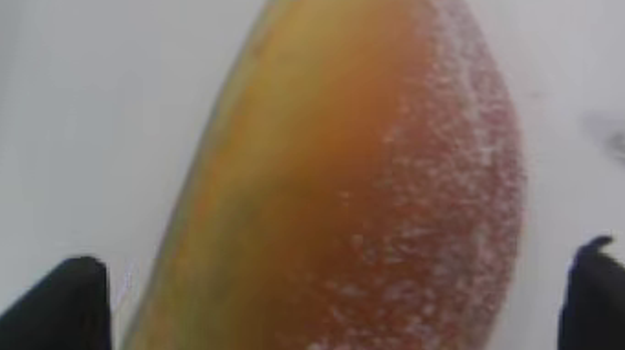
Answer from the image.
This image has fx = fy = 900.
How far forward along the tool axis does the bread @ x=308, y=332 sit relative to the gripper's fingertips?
0.7 inches in the pointing direction.
